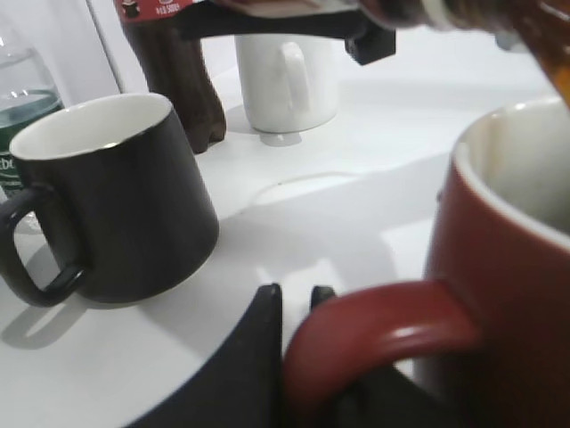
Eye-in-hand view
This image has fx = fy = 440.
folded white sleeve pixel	Not found.
